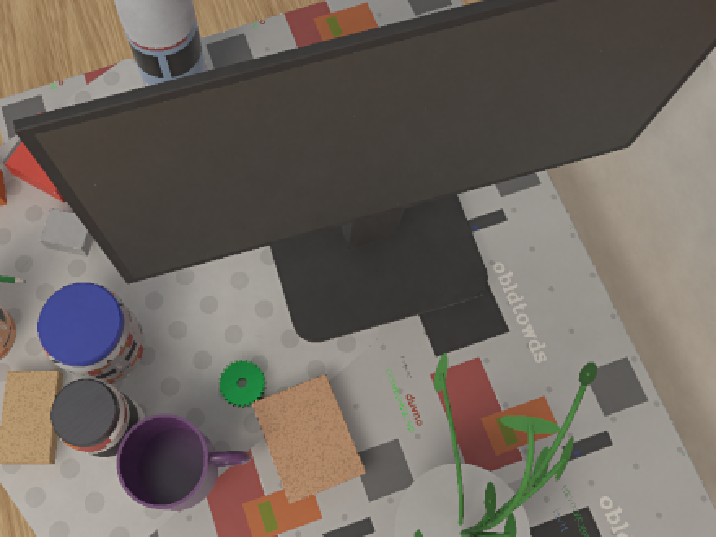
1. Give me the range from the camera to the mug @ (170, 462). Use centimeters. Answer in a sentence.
It's 81.3 centimeters away.
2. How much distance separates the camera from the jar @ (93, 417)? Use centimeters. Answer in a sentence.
It's about 69.6 centimeters away.
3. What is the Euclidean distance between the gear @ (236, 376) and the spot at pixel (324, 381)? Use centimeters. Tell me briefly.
~9.2 centimeters
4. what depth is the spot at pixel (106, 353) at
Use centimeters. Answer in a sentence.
The spot at pixel (106, 353) sits about 74.4 centimeters away.
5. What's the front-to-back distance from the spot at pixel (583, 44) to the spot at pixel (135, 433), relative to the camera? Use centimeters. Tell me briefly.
17.3 centimeters behind.
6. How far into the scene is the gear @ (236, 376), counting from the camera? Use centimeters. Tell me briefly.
Somewhere near 83.3 centimeters.
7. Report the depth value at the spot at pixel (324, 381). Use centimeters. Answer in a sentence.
The spot at pixel (324, 381) sits about 82.8 centimeters away.
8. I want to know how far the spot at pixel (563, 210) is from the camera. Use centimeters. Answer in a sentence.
It's roughly 92.9 centimeters from the lens.
